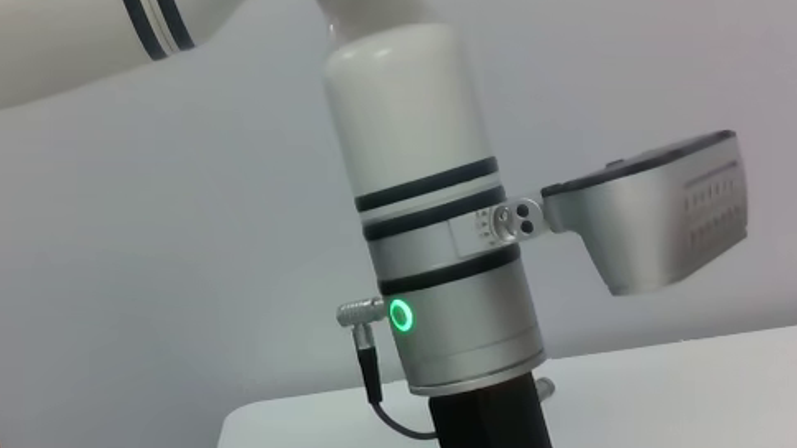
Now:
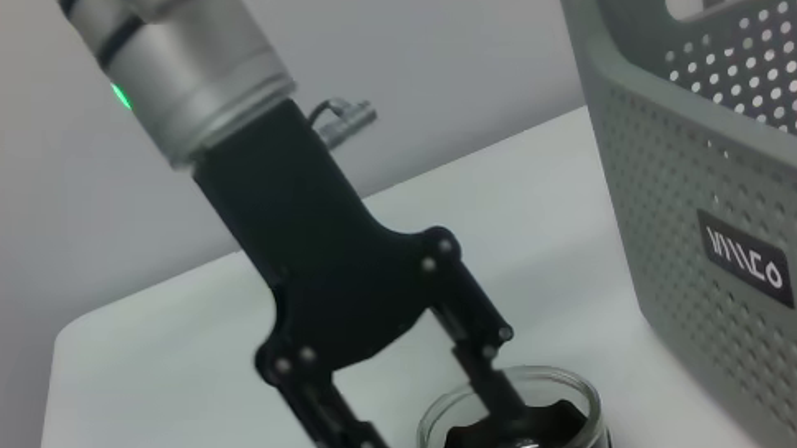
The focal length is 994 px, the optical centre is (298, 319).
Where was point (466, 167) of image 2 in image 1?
[676, 353]
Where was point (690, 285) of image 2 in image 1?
out of view
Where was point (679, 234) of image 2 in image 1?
out of view
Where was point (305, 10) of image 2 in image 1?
[548, 164]
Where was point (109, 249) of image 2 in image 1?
[296, 344]
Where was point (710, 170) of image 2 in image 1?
out of view
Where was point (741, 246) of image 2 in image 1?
out of view
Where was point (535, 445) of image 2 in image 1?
out of view
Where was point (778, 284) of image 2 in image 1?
out of view
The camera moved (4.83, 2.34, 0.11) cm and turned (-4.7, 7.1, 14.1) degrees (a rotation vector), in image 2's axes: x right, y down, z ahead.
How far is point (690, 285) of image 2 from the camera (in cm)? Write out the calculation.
In image 1: out of view, so can't triangulate
Estimated depth ≈ 40.6 cm
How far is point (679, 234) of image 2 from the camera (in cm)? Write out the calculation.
In image 1: out of view, so can't triangulate
Estimated depth ≈ 39.4 cm
